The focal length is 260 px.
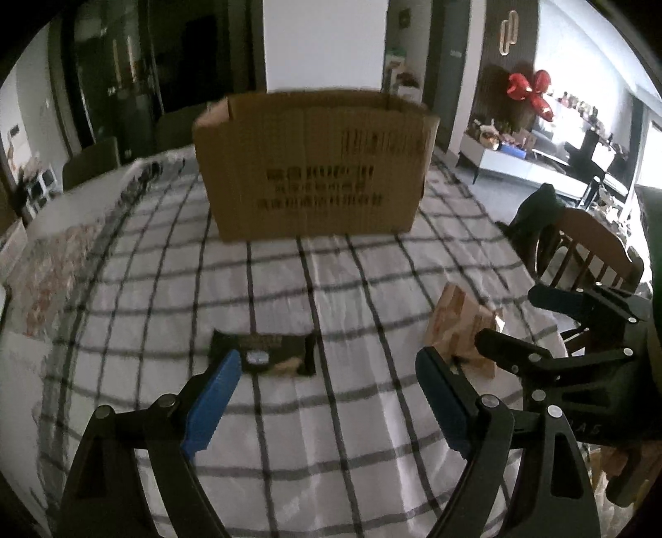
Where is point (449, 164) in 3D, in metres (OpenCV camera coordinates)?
(1.194, -1.157, 2.116)

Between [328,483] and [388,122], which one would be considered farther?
[388,122]

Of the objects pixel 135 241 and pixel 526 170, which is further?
pixel 526 170

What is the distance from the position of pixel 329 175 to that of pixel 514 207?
2.32 m

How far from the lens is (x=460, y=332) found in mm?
188

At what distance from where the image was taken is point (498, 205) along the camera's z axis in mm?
1726

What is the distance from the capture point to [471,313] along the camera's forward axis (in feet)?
0.62

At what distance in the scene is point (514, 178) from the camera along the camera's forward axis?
5.903ft

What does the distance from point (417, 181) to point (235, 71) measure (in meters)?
1.46

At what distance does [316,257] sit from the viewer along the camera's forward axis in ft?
0.90

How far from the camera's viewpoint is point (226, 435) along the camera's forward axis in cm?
15.7

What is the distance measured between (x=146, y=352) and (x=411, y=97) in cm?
366.2

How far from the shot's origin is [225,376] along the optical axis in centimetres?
9.6

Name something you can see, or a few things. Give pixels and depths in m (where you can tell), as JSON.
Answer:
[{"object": "open cardboard box", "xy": [315, 166], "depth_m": 0.219}, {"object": "bag", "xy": [459, 327], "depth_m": 0.189}, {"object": "floral mat", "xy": [45, 269]}, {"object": "table", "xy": [331, 290], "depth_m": 0.247}, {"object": "dark snack packet", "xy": [265, 354], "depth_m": 0.193}]

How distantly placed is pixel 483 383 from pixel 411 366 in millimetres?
71

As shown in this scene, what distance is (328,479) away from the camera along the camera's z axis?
0.14 metres

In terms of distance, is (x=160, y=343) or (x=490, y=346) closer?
(x=490, y=346)

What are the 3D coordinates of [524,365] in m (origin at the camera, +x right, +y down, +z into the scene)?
(0.097, 0.041, 0.093)
